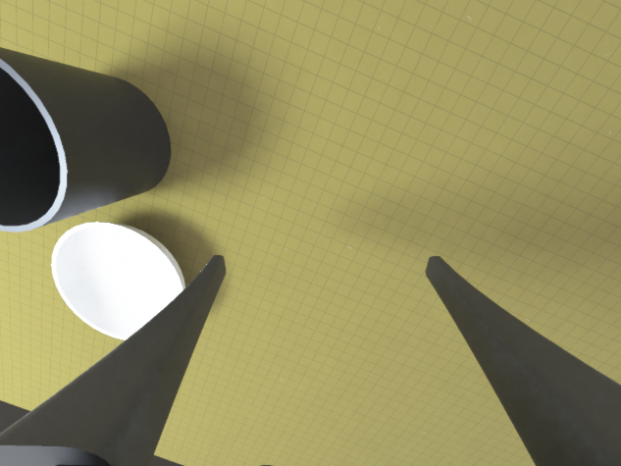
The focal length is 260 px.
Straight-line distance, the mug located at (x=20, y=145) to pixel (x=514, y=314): 371 millimeters.
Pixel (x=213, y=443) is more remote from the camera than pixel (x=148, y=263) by 87 millimeters.
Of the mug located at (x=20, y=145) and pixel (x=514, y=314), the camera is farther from pixel (x=514, y=314).
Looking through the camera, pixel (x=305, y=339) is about 242 millimeters away.
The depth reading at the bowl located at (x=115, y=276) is 224 millimeters.
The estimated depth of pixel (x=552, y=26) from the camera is 152 millimeters.
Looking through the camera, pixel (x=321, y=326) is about 235 millimeters away.
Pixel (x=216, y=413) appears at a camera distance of 286 millimeters.
